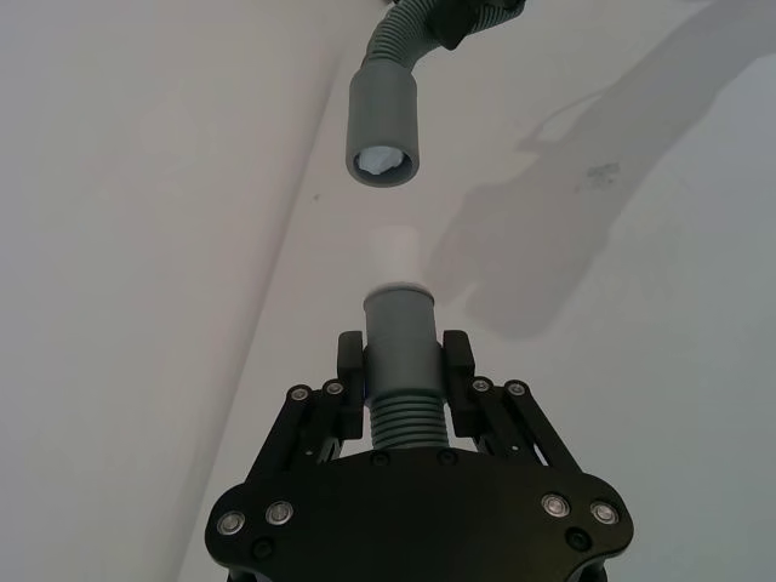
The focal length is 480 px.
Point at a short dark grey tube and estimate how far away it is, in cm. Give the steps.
Position in the image: (400, 334)
Edge pixels: (365, 369), (441, 363)
Size in the image = sqrt((441 - 365)**2 + (369 - 363)**2) = 76 px
True size ~ 2.5 cm
Depth = focal length * true size / size in the image = 480 * 2.5 / 76 = 15.8 cm
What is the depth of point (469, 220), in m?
0.362
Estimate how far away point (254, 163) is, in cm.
54.9
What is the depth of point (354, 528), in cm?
9.6
